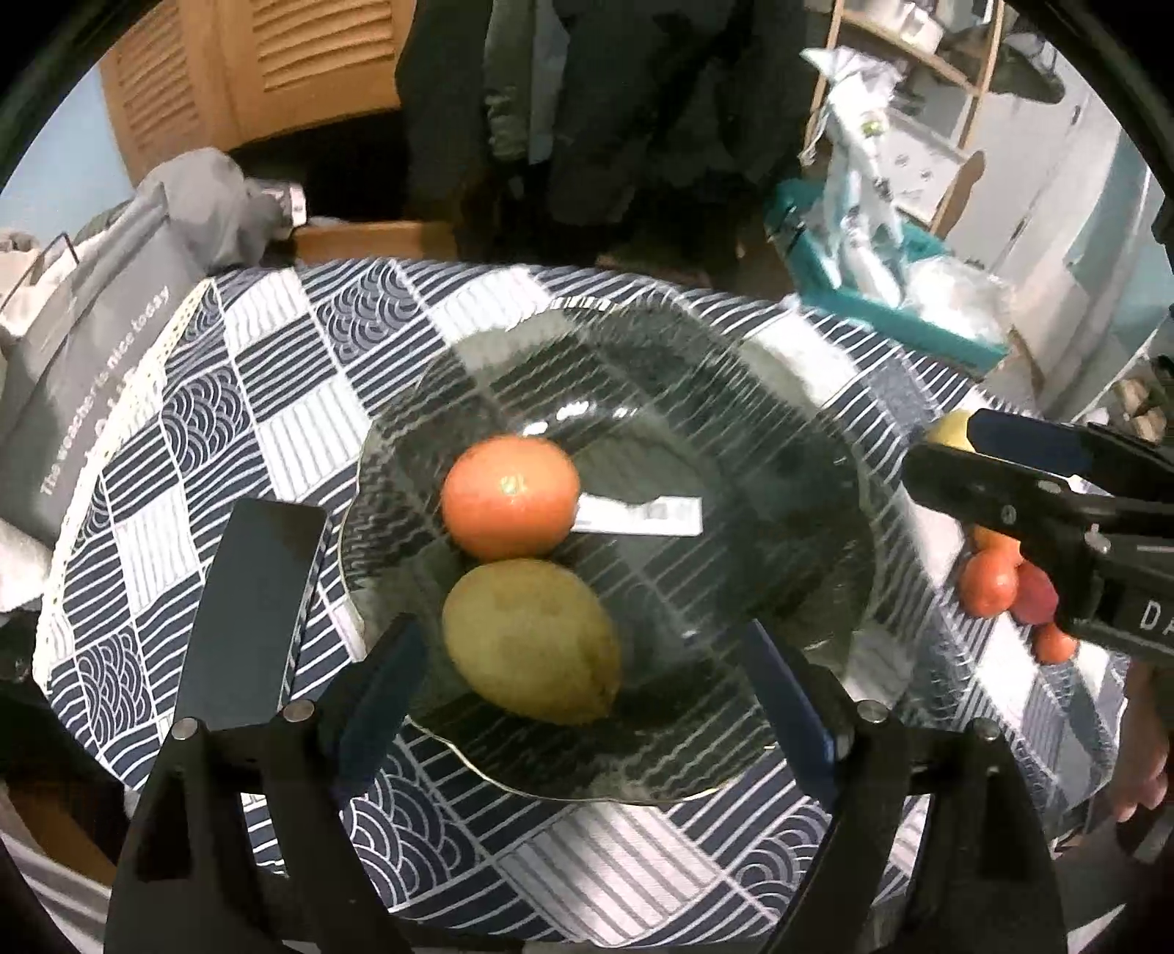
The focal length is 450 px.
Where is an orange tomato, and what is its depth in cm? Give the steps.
Position in the image: (511, 496)
Edge pixels: (439, 504), (579, 489)
Span in the image = √((579 - 439)² + (504 - 489)²) = 141 px
Actual span ≈ 5.9 cm
Distance = focal length × actual span / span in the image = 450 × 5.9 / 141 = 18.8 cm
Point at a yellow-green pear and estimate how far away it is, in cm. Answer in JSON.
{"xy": [529, 639], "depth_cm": 15.1}
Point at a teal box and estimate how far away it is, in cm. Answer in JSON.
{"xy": [896, 294], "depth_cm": 43.3}
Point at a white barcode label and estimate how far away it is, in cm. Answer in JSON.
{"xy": [639, 514], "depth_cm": 23.8}
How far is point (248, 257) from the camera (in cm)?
46.4
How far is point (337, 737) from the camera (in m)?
0.063
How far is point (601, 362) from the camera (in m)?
0.272
